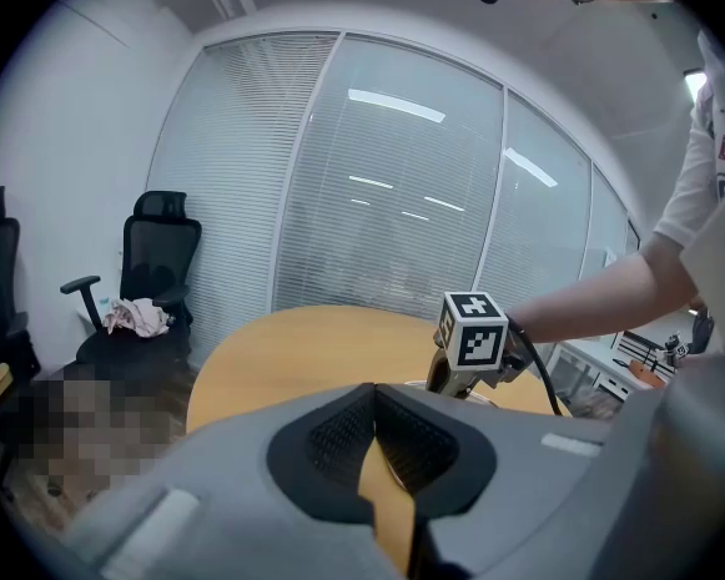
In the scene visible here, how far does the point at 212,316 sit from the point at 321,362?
3.334 feet

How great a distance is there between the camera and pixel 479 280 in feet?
3.256

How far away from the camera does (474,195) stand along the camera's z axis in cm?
89.0

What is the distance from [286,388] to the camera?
32.4cm

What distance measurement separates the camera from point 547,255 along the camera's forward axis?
97.5 cm

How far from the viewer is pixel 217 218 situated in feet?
2.890

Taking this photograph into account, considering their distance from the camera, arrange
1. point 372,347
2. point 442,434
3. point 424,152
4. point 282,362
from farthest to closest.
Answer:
point 424,152, point 372,347, point 282,362, point 442,434

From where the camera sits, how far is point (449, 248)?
3.135 ft

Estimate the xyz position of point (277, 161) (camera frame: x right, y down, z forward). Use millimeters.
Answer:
(-447, -666, 829)

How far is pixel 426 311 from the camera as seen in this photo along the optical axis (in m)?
1.029

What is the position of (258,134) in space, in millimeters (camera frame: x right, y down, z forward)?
(-573, -846, 784)

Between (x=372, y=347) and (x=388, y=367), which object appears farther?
(x=372, y=347)

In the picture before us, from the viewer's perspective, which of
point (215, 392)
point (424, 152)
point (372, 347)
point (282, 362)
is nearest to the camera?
point (215, 392)

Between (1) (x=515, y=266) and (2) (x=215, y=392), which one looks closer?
(2) (x=215, y=392)

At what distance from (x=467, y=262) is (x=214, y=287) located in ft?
4.872

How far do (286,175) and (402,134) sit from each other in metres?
0.642

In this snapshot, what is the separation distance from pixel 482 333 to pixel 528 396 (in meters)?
0.475

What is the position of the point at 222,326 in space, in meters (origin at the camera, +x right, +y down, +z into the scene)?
(-0.874, 0.223, 1.024)

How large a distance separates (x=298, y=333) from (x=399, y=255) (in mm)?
647

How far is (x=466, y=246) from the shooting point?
953 mm

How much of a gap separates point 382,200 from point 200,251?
1.081 metres

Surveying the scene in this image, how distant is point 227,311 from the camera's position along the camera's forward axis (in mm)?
1004

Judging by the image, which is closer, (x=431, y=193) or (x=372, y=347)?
(x=372, y=347)
